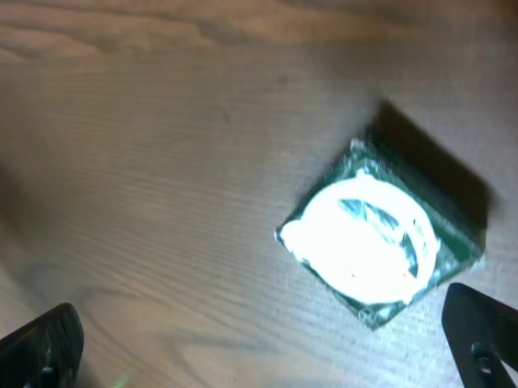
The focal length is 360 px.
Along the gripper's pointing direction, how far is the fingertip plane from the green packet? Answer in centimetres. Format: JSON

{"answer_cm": 4.8}

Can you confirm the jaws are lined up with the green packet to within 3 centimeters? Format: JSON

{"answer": false}

